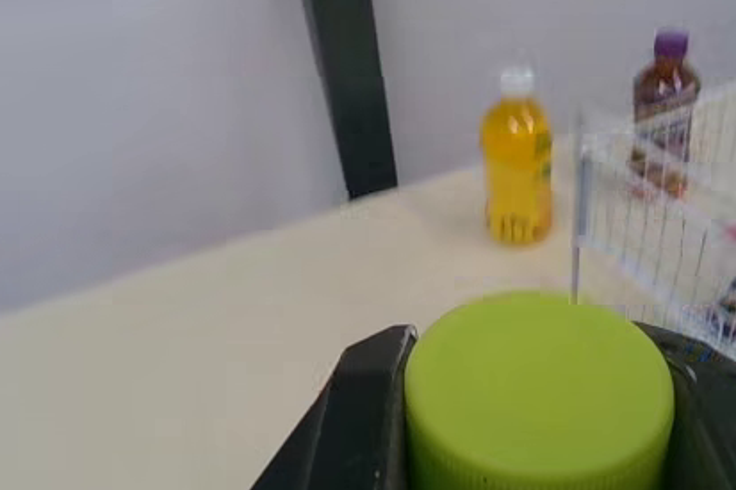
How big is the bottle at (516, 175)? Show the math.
Real size ≈ 15.8 cm
Opposite edges: (516, 66), (516, 245)
Size in the image = 245 − 66 = 179 px
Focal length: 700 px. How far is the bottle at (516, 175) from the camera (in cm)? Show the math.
Distance = focal length × real size / size in the image = 700 × 15.8 / 179 = 61.8 cm
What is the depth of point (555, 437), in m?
0.07
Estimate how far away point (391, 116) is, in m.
0.86
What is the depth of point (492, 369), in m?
0.08
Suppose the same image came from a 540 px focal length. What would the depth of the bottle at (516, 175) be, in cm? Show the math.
Distance = focal length × real size / size in the image = 540 × 15.8 / 179 = 47.7 cm
